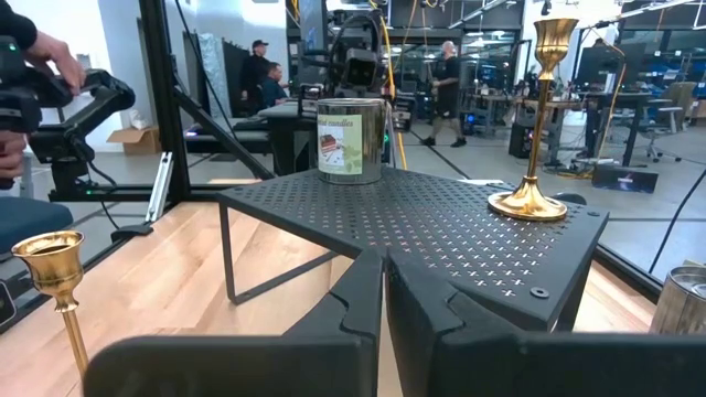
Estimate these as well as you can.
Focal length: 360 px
**How far forward is the paper tag at pixel (339, 128), measured from the fingertips along where the gripper points? Give it in inches.**
Approximately 11.6 inches.

**Work out how far left or right the paper tag at pixel (339, 128) is from the claw. Give it in inches.**
Left 0.9 inches.

